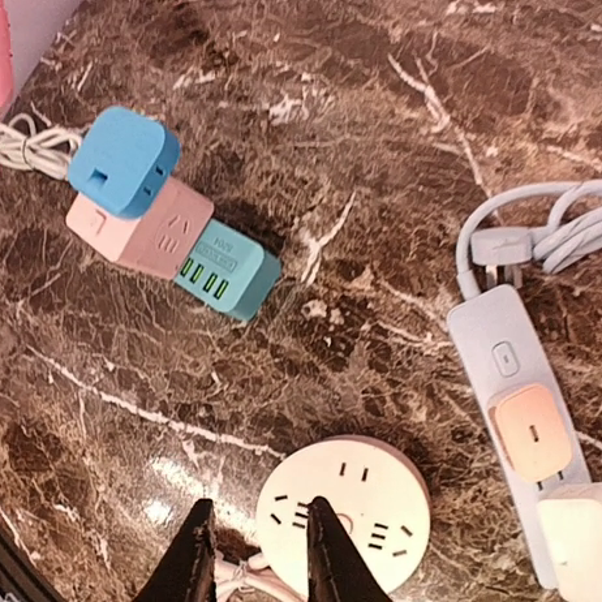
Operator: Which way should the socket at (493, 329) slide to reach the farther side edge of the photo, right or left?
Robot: left
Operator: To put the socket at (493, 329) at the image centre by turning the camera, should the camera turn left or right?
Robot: right
